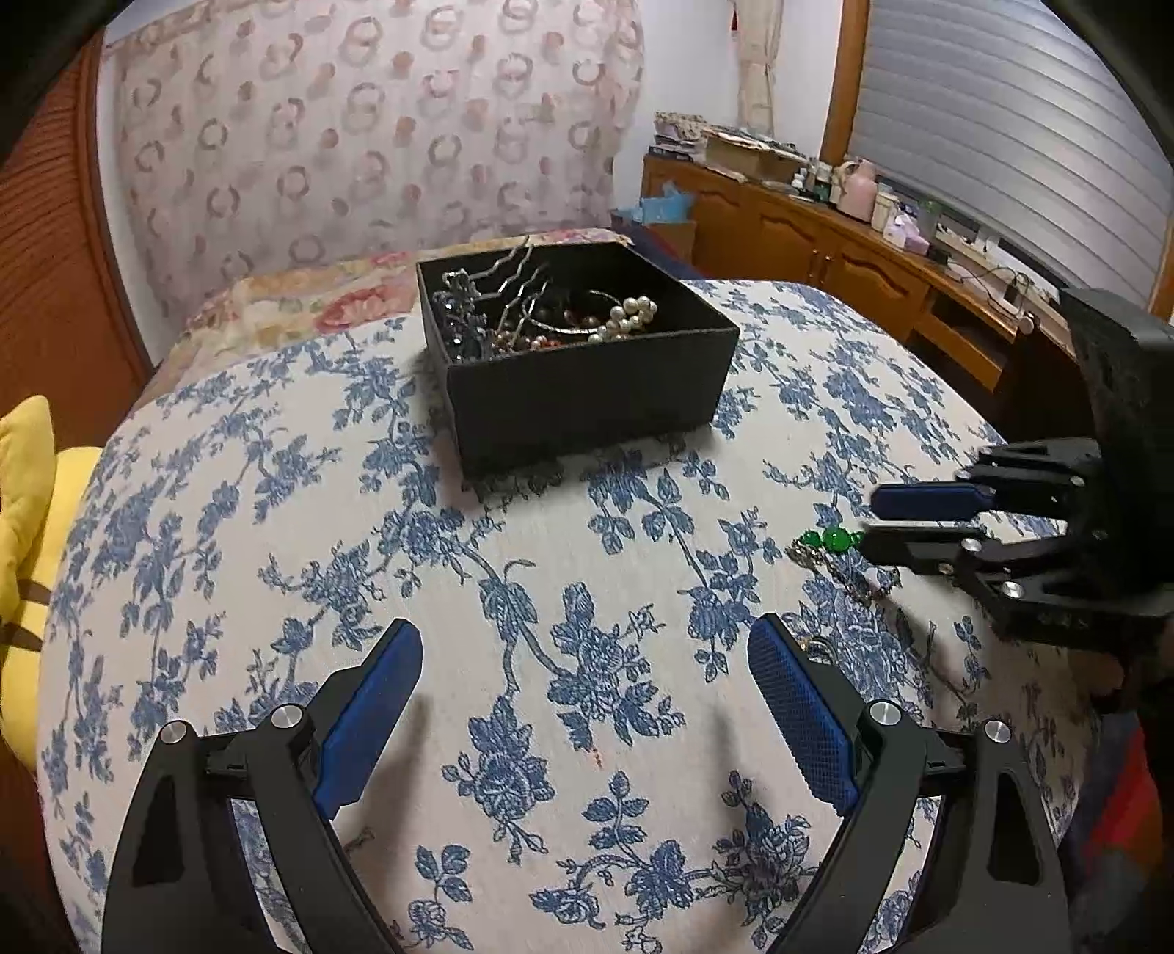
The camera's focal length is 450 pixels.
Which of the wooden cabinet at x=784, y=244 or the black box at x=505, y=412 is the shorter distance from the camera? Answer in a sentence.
The nearer to the camera, of the wooden cabinet at x=784, y=244 and the black box at x=505, y=412, is the black box.
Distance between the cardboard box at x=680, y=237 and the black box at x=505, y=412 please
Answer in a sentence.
Going straight from the cardboard box at x=680, y=237 to the black box at x=505, y=412 covers 1.852 m.
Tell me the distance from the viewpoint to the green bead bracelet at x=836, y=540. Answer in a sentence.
Seen from the camera, the green bead bracelet at x=836, y=540 lies at a depth of 0.176 m.
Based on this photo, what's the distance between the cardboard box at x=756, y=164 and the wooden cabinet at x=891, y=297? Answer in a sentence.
The distance from the cardboard box at x=756, y=164 to the wooden cabinet at x=891, y=297 is 0.744 m.
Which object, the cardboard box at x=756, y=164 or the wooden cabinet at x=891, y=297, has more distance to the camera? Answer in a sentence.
Seen from the camera, of the cardboard box at x=756, y=164 and the wooden cabinet at x=891, y=297 the further one is the cardboard box.
